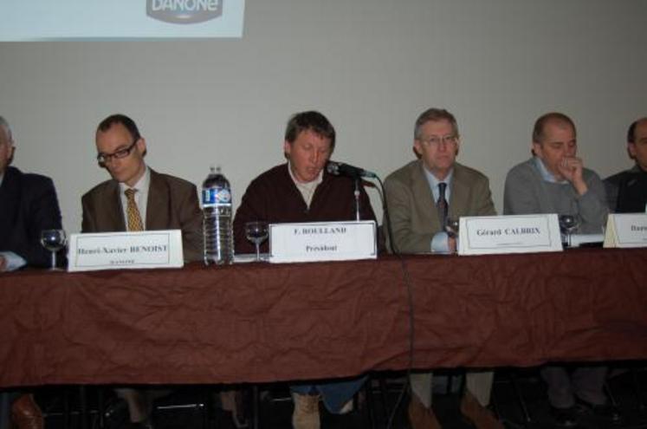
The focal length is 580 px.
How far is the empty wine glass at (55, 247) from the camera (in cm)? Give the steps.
Edge pixels: (49, 229), (59, 269)
True span across the view ~ 14.3 cm
Span in the image = sqrt((59 - 49)**2 + (269 - 229)**2) = 41 px
Distance = focal length * true span / span in the image = 580 * 14.3 / 41 = 202.3 cm
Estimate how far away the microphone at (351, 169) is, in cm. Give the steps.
Edge pixels: (326, 167), (376, 174)
True span across the view ~ 18.3 cm
Span in the image = sqrt((376 - 326)**2 + (174 - 167)**2) = 50 px
Distance = focal length * true span / span in the image = 580 * 18.3 / 50 = 212.3 cm
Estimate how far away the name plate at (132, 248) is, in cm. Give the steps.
Edge pixels: (67, 254), (183, 249)
True span across the view ~ 37.1 cm
Span in the image = sqrt((183 - 67)**2 + (254 - 249)**2) = 116 px
Distance = focal length * true span / span in the image = 580 * 37.1 / 116 = 185.5 cm
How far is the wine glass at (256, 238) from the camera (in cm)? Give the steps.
Edge pixels: (256, 221), (259, 261)
True span across the view ~ 14.3 cm
Span in the image = sqrt((259 - 256)**2 + (261 - 221)**2) = 40 px
Distance = focal length * true span / span in the image = 580 * 14.3 / 40 = 207.3 cm
